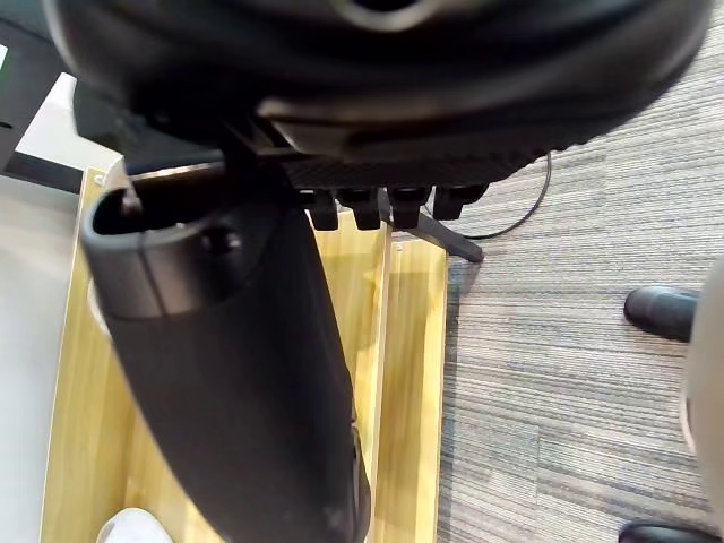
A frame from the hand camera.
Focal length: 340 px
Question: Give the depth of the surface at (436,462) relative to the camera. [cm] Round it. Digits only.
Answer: 53

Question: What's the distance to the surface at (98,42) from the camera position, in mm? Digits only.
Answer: 41

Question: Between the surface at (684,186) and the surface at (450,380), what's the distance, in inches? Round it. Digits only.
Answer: 18

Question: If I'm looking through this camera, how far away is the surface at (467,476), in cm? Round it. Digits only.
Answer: 58

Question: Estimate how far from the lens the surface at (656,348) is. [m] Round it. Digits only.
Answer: 0.47

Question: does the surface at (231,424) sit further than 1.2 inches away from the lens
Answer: Yes

